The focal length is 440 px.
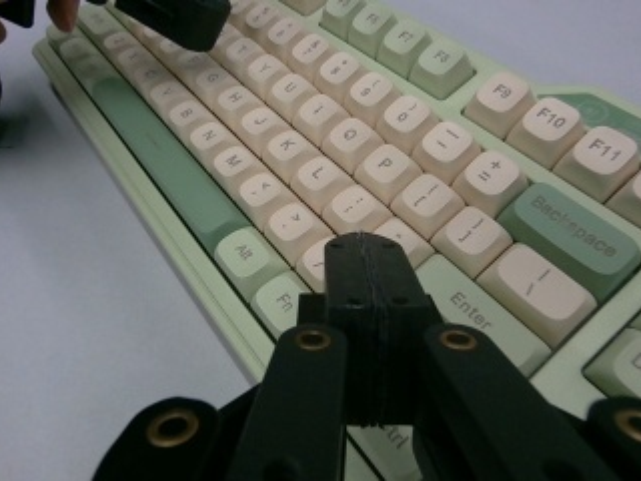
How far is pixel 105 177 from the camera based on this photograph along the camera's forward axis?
212 mm

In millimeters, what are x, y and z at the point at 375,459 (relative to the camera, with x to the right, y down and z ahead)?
(13, 53, 105)

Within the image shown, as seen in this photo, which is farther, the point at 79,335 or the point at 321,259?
the point at 79,335

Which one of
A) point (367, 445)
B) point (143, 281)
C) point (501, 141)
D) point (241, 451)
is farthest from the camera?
point (143, 281)

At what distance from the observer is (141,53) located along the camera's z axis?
0.213 m

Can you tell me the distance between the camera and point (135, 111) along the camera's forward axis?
0.632ft

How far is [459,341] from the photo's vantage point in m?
0.067

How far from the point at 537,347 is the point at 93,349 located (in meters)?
0.153

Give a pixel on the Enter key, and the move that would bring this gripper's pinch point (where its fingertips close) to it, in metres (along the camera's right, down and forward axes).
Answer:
[469,301], offset (0.033, 0.011, 0.010)

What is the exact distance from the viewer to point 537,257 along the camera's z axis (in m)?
0.124

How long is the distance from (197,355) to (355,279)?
9.6cm

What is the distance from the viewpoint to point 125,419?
0.149 m

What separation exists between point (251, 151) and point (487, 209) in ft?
0.302

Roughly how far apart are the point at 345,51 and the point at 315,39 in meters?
0.014

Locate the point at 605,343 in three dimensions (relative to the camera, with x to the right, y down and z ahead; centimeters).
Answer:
(7.6, 2.8, 11.6)

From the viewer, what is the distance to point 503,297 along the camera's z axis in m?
0.123

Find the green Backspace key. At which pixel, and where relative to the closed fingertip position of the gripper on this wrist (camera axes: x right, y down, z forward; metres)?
(567, 225), offset (0.062, -0.011, 0.013)

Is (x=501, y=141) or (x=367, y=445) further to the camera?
(x=501, y=141)

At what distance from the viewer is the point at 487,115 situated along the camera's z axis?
0.500ft
